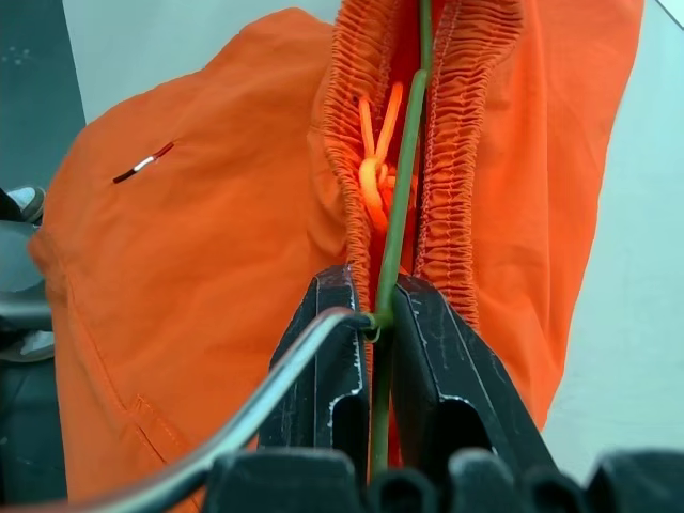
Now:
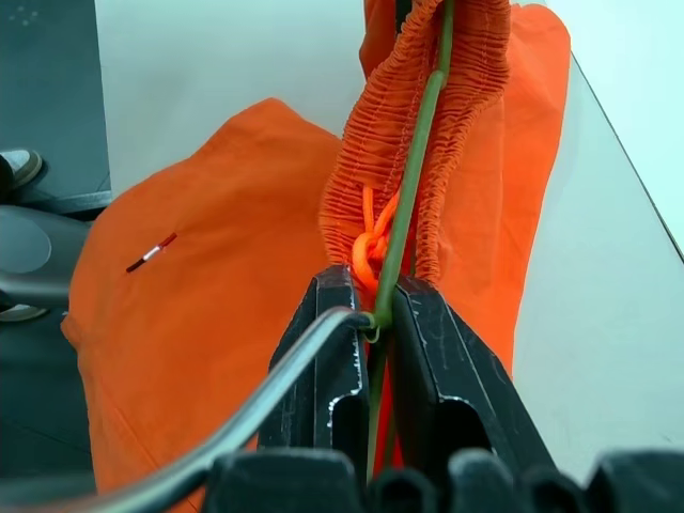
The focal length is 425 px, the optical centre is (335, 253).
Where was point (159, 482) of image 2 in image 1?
on the gripper
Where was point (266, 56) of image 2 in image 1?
out of view
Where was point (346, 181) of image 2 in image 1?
moved
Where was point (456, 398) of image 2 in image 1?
on the gripper
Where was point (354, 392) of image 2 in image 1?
on the gripper
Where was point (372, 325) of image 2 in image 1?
on the gripper
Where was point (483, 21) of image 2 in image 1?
out of view
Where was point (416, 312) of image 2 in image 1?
on the gripper
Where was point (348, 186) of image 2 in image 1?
moved
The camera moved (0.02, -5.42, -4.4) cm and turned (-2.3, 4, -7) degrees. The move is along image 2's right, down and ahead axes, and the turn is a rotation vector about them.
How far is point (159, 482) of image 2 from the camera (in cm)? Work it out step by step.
Same point in image 1: it moves with the camera, so can't triangulate
Estimated depth ~ 5.8 cm
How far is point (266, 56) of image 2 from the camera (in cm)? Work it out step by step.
Same point in image 1: out of view, so can't triangulate
Estimated depth ~ 31.7 cm
